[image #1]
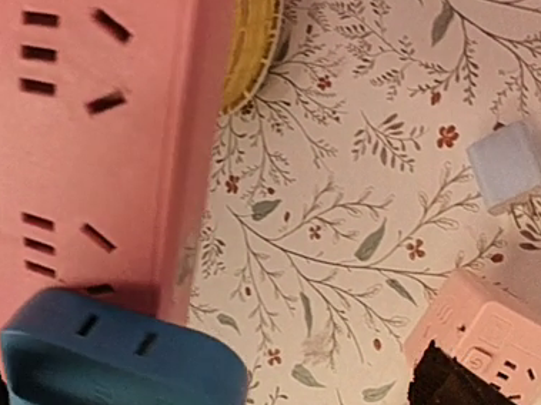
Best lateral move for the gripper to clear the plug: right.
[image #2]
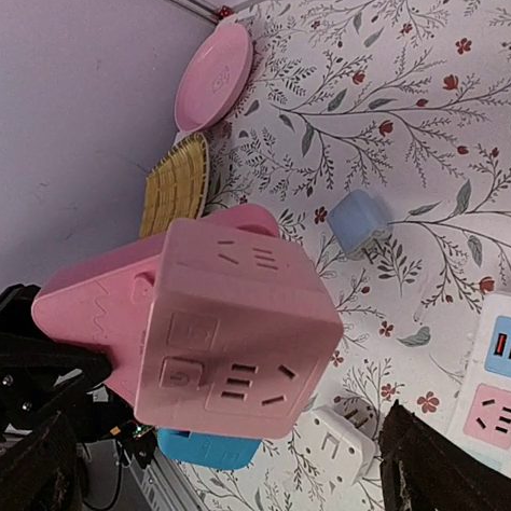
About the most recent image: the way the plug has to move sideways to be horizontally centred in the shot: left.
